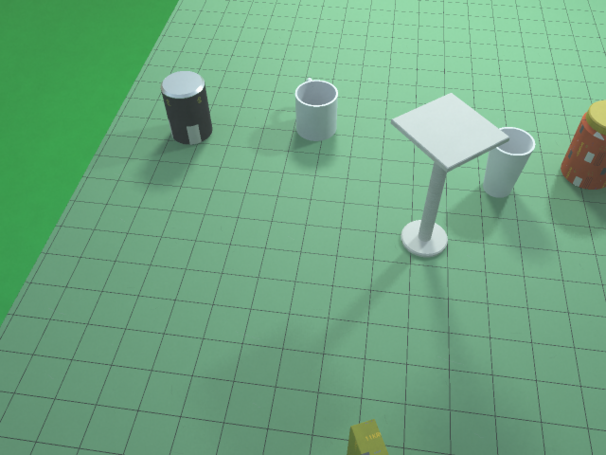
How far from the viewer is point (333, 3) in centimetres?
135.2

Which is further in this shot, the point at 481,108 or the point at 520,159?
the point at 481,108

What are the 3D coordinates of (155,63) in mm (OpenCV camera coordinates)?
(-304, -337, 1206)

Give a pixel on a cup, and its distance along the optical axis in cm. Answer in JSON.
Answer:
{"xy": [507, 163], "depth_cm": 88.5}

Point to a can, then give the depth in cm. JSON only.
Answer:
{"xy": [187, 107], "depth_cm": 97.6}

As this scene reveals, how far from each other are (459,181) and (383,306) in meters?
0.286

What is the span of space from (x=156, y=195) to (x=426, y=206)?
439 millimetres

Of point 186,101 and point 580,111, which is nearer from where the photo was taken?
point 186,101

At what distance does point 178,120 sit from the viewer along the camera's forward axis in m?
0.998

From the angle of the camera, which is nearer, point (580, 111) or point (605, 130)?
point (605, 130)

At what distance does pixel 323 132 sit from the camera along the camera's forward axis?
1033mm

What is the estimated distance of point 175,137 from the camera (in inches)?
40.87

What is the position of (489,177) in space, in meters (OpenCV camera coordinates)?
(0.297, -0.079, 0.933)

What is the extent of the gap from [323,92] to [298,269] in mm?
359

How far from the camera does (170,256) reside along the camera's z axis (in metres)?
0.883

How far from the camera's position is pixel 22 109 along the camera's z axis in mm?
2295

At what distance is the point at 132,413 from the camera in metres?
0.725

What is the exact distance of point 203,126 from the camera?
40.22 inches

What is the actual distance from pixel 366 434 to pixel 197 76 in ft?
2.143
